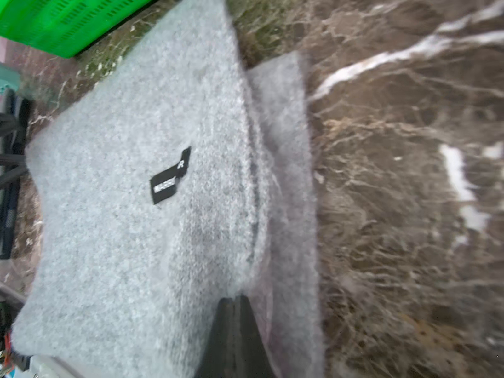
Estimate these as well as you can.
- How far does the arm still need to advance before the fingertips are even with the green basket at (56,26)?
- 24.3 centimetres
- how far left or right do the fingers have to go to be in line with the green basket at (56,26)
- 21.0 centimetres to the left
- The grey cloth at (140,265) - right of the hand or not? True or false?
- false
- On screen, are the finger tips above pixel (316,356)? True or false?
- true
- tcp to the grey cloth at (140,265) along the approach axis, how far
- 4.3 centimetres
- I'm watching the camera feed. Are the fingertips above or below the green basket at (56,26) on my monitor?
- below
